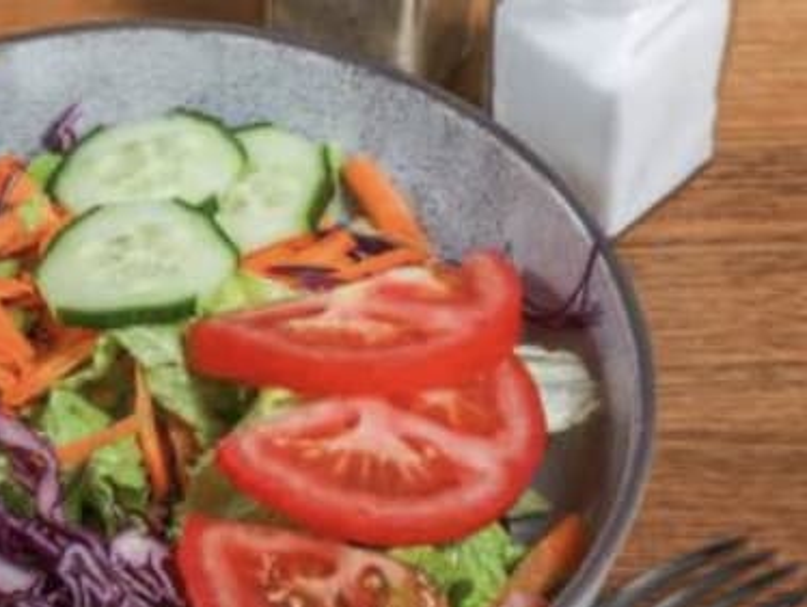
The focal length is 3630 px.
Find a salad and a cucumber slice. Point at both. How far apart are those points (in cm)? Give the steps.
Salad: at (130, 439), depth ≈ 80.9 cm
Cucumber slice: at (134, 264), depth ≈ 83.4 cm
Offset across the image ≈ 4.0 cm
Depth offset = 83.4 − 80.9 = 2.5 cm
Total distance = √(offset across the image² + depth offset²) = √(4.0² + 2.5²) = 4.7 cm
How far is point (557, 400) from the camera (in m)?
0.829
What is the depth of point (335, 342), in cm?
80.1
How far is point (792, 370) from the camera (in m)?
0.882
